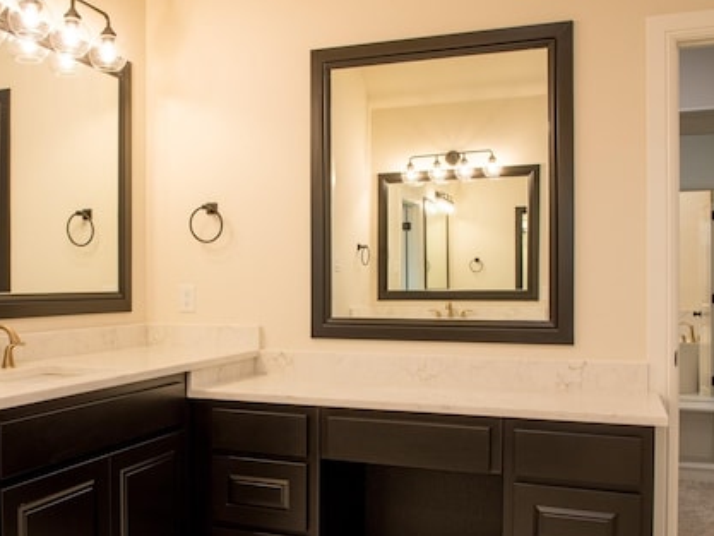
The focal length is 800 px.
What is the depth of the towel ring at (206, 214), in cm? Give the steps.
Opposite edges: (205, 202), (205, 244)
Actual span ≈ 18.0 cm
Span in the image = 244 - 202 = 42 px
Depth = focal length × actual span / span in the image = 800 × 18.0 / 42 = 342.9 cm
